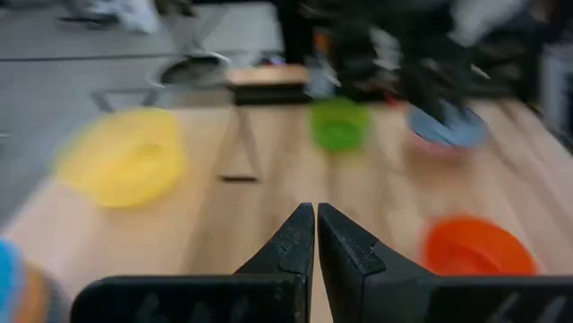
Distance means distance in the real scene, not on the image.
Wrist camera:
Straight-line distance, pixel 232,48 to pixel 320,179: 2.693 meters.
Measured from the camera, the closer of pixel 470,231 and pixel 320,179 is pixel 470,231.
In the comparison between pixel 341,110 and pixel 238,207, the closer to the camera is pixel 238,207.
In this photo, of pixel 76,214 and pixel 314,269, the one closer to the camera is pixel 76,214.
The z-distance from the camera to pixel 232,48 is 2.834 meters.
